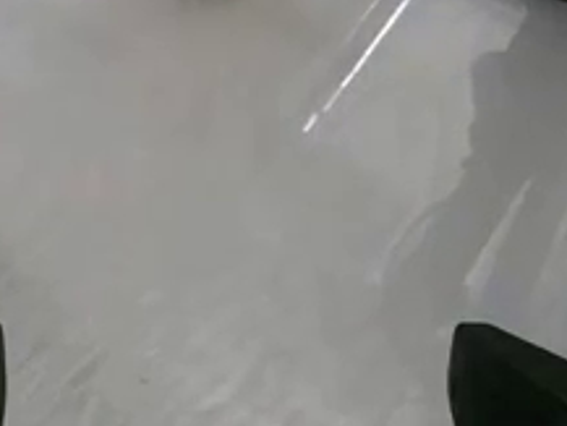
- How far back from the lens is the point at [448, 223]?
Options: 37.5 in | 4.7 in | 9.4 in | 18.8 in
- 18.8 in
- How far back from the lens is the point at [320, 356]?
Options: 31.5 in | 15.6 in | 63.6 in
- 15.6 in
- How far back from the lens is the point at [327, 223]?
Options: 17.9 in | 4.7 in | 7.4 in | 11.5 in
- 17.9 in
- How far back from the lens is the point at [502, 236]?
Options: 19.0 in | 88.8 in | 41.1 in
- 19.0 in
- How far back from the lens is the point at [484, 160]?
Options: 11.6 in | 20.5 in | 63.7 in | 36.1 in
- 20.5 in
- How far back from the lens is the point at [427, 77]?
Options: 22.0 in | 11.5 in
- 22.0 in
